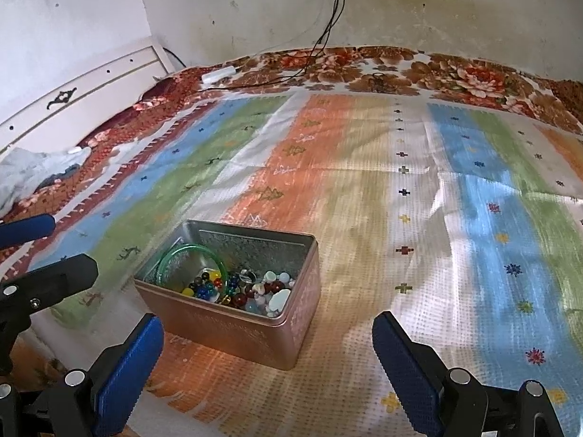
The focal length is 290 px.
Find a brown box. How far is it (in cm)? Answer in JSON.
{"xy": [269, 341], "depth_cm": 19.6}
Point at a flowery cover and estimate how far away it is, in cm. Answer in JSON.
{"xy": [470, 199], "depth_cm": 33.3}
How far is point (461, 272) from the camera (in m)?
0.25
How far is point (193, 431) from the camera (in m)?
0.17
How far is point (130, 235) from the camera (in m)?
0.39
